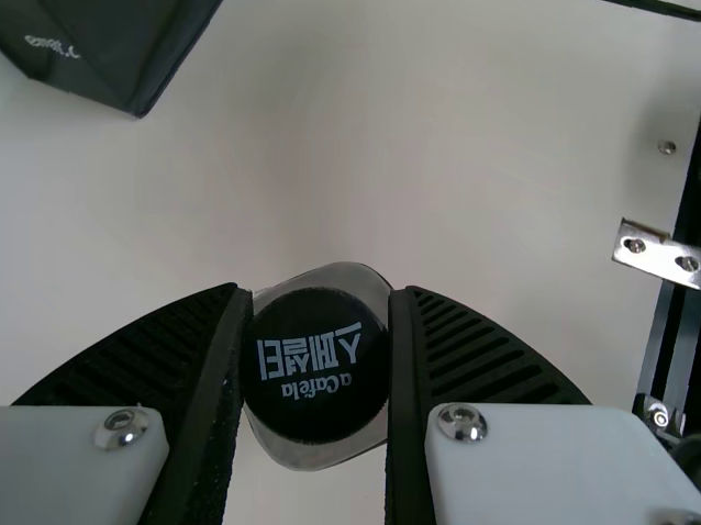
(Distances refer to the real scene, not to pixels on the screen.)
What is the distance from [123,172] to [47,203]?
0.231ft

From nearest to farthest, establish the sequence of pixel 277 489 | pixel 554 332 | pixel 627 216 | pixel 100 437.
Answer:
pixel 100 437, pixel 277 489, pixel 554 332, pixel 627 216

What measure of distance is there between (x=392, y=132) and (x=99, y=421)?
347 millimetres

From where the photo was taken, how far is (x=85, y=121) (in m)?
0.395

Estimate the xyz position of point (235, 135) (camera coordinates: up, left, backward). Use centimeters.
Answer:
(11.4, 10.3, -38.3)

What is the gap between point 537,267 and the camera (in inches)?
13.21

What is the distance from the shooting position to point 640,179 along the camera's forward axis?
1.159ft

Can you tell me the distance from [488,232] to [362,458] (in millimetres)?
197

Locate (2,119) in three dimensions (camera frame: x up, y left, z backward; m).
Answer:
(0.136, 0.330, -0.400)

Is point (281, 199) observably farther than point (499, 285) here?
Yes

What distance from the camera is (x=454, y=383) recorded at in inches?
3.36

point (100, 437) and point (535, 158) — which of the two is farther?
point (535, 158)

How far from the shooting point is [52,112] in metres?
0.400

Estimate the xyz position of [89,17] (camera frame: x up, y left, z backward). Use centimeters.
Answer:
(18.5, 19.6, -31.6)

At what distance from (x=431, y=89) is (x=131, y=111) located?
0.902ft

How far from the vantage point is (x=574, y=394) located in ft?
0.265

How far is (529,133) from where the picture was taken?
0.370 metres

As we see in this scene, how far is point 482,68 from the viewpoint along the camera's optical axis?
39.1 cm

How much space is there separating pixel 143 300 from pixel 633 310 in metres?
0.382

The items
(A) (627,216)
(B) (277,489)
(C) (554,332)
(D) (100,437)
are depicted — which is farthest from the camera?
(A) (627,216)

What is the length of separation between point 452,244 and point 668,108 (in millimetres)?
234

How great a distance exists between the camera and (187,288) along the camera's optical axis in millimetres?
344
